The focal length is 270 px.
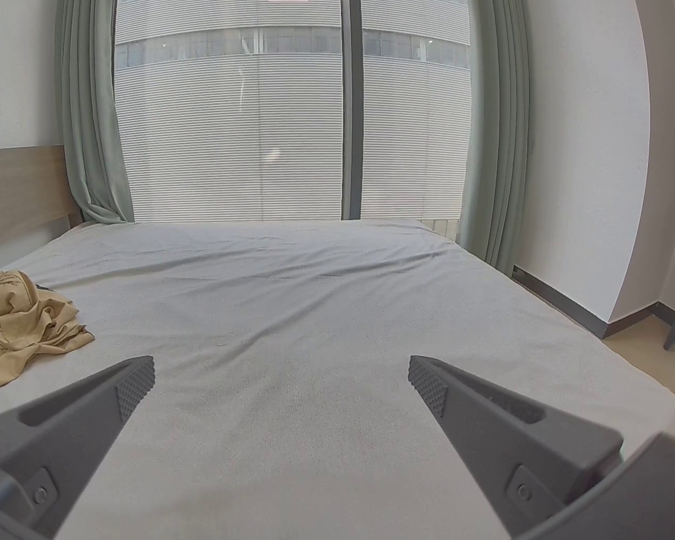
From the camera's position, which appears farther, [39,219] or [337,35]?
[337,35]

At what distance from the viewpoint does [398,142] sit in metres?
1.443

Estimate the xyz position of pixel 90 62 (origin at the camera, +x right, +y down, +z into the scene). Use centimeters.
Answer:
(-124.6, -104.5, 78.0)

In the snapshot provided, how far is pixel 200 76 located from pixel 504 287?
1.720 m

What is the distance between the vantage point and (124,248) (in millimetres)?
915

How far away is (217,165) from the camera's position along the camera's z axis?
137.7cm

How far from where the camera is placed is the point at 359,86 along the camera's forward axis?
1251 millimetres

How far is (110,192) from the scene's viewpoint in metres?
1.131

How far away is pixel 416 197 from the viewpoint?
5.207 ft

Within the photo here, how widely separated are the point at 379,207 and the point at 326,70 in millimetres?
845

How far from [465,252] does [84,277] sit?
4.651ft

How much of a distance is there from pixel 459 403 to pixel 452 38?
6.328 feet

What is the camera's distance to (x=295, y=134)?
140.8 centimetres

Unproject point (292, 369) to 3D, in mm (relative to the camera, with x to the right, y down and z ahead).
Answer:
(-78, 184, 497)

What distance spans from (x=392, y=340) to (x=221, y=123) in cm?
139.7

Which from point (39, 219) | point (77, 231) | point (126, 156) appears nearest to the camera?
point (39, 219)

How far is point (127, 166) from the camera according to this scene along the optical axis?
4.040ft

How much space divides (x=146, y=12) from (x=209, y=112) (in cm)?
77.5

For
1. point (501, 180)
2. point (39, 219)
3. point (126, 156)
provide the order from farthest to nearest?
point (501, 180) → point (126, 156) → point (39, 219)

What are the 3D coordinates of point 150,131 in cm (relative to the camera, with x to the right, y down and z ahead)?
(-105.5, -77.5, 119.2)

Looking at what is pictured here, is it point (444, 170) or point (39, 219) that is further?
point (444, 170)

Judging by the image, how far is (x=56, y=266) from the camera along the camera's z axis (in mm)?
683

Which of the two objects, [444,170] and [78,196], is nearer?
[78,196]
